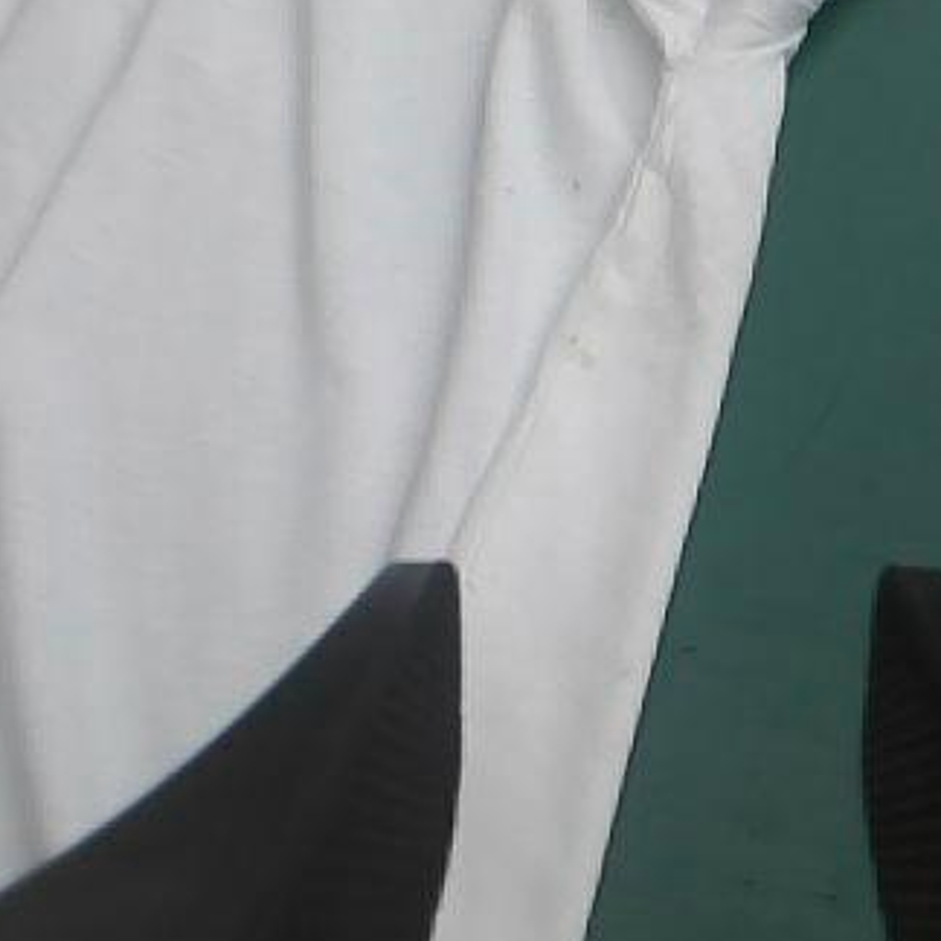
Q: tcp to the T-shirt at (158, 97) along the approach axis, how far
A rough figure will do. Reply in plain English.
A: That'd be 15 inches.
Q: Is the T-shirt at (158, 97) left or right of the robot hand? Reply in plain English.
A: Pretty sure it's left.
